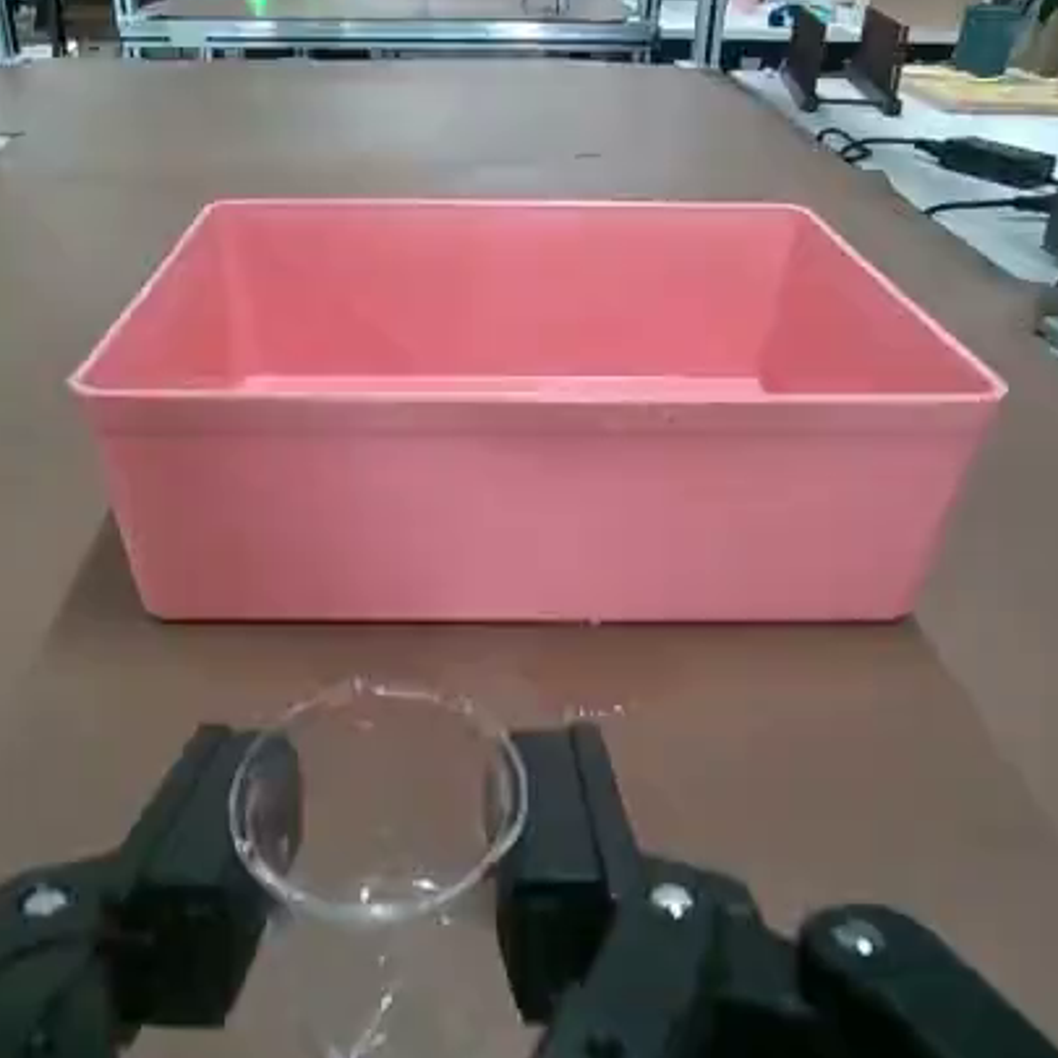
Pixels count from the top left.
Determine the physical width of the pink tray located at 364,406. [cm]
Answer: Roughly 30.3cm
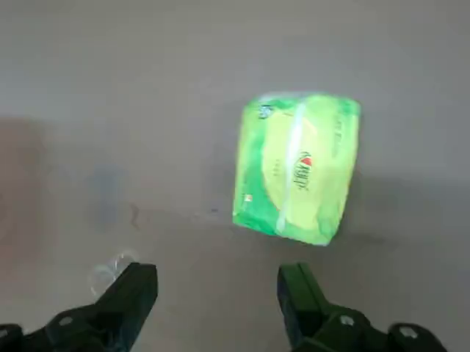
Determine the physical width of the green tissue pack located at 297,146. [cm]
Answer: Roughly 10.6cm
